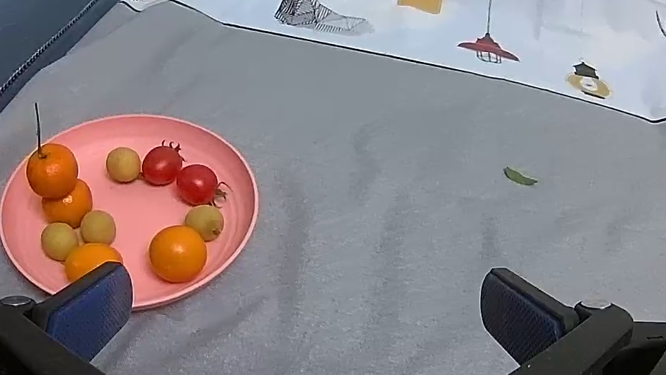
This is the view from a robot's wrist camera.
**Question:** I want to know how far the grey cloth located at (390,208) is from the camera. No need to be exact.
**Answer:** 44 cm.

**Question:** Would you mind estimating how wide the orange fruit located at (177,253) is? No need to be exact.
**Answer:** 4 cm.

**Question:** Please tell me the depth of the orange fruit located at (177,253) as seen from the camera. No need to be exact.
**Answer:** 35 cm.

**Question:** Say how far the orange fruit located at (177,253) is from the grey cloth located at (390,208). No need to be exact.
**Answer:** 18 cm.

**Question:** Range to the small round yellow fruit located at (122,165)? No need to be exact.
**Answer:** 42 cm.

